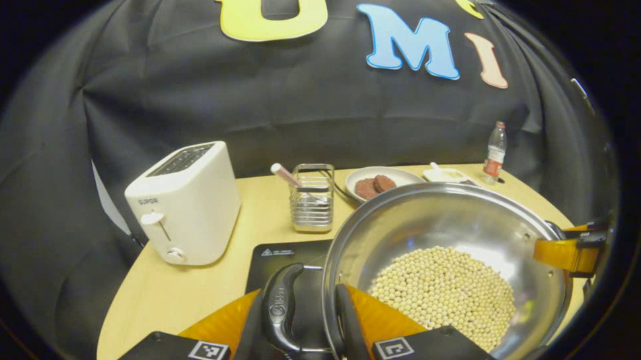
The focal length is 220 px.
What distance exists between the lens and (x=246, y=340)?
0.066m

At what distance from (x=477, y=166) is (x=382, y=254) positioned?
30.63 inches

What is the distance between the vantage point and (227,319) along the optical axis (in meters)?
0.084

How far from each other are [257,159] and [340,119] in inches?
11.22

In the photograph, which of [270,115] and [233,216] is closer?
[233,216]

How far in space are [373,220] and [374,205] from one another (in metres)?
0.017

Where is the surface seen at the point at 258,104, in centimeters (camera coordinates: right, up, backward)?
(-16.5, 24.1, -53.7)

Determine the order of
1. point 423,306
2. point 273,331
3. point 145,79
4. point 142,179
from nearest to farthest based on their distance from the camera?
point 273,331 < point 423,306 < point 142,179 < point 145,79

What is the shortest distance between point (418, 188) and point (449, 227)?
7.7 centimetres

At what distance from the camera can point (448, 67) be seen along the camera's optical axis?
21.30 inches

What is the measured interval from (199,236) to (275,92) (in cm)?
45.7

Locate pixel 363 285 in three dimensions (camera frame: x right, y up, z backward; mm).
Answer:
(45, -116, -183)

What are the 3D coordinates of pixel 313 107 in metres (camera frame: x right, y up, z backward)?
(-0.016, 0.236, -0.571)

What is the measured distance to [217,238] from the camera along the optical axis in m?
0.315

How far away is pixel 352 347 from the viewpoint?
0.212 ft

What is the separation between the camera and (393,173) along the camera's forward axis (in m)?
0.589

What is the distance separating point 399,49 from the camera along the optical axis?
1.689 ft

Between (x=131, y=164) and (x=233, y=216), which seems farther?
(x=131, y=164)

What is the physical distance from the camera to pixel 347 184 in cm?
52.6

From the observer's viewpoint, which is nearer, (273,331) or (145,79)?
(273,331)

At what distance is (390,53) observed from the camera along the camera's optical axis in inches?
20.34

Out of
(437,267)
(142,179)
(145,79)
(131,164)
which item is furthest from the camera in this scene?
(131,164)

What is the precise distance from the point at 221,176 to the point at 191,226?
141 mm
